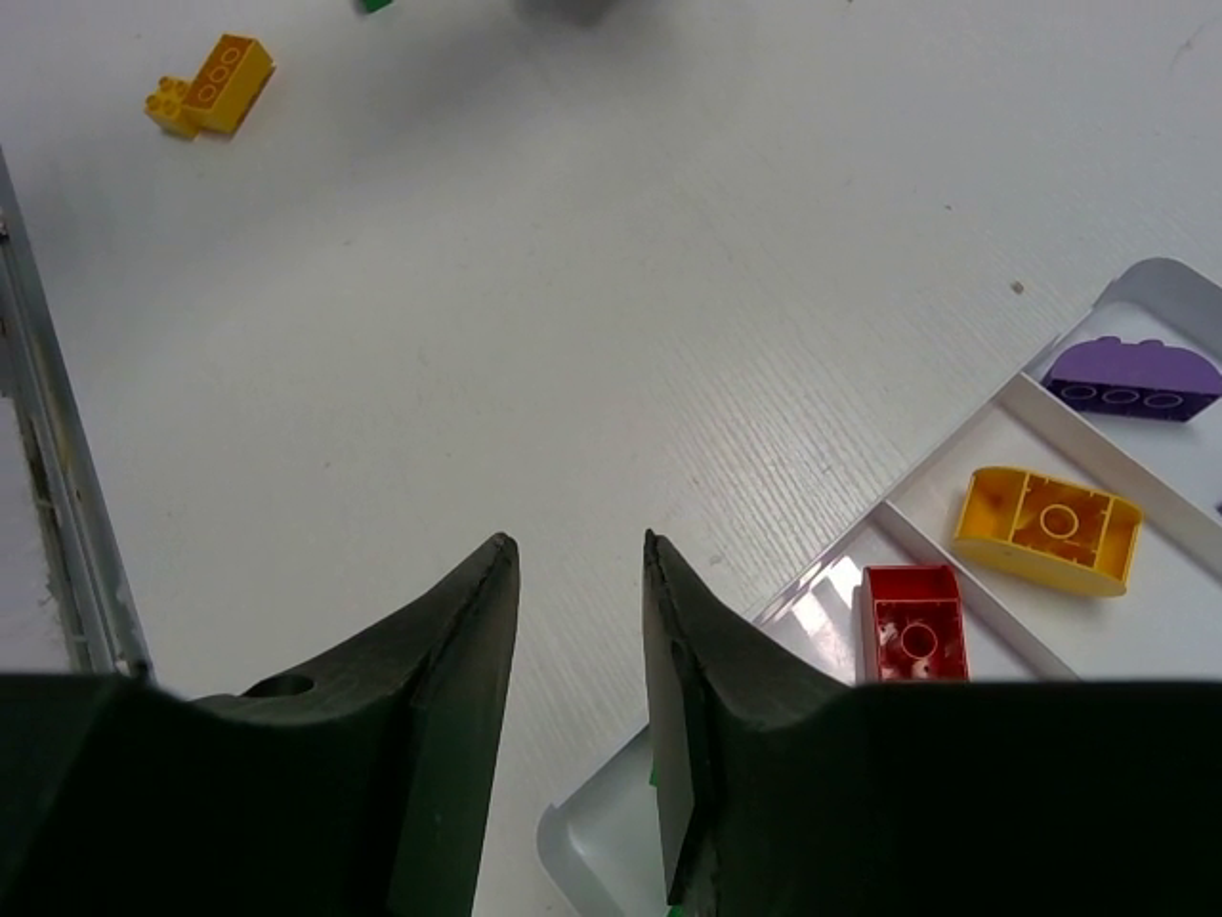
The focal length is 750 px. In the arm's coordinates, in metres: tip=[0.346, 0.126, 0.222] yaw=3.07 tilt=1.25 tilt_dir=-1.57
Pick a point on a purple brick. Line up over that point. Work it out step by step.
Purple brick: at (1152, 381)
Where the gripper would land: (686, 661)
Error right in the picture ≈ 0.196 m
Error up in the picture ≈ 0.105 m
Picture right, in the arm's axes = (cos(yaw), sin(yaw)) = (cos(3.07), sin(3.07)) = (-0.997, 0.072)
Picture up, in the arm's axes = (-sin(yaw), cos(yaw)) = (-0.072, -0.997)
Move = error right × picture right + error up × picture up = 0.196 × (-0.997, 0.072) + 0.105 × (-0.072, -0.997) = (-0.203, -0.091) m
Target = tip + move = (0.346, 0.126) + (-0.203, -0.091) = (0.143, 0.035) m
Length of the move = √((-0.203)² + (-0.091)²) = 0.222 m
Lined up to begin with (within 0.02 m)? 0.222 ≥ 0.02, so no
